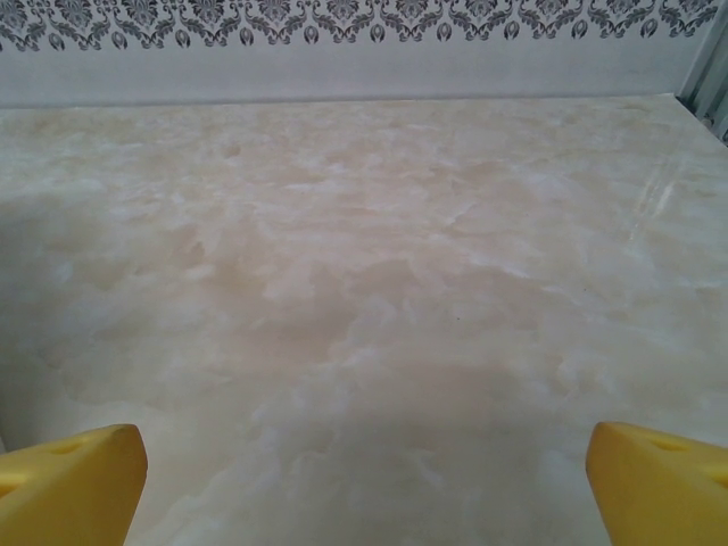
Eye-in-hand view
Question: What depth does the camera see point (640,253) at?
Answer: 25.2 centimeters

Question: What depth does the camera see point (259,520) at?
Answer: 16.1 centimeters

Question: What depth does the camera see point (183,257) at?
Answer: 26.1 centimeters

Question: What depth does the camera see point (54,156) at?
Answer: 34.8 centimeters

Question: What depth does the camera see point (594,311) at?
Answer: 22.4 centimeters

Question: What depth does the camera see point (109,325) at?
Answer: 22.7 centimeters

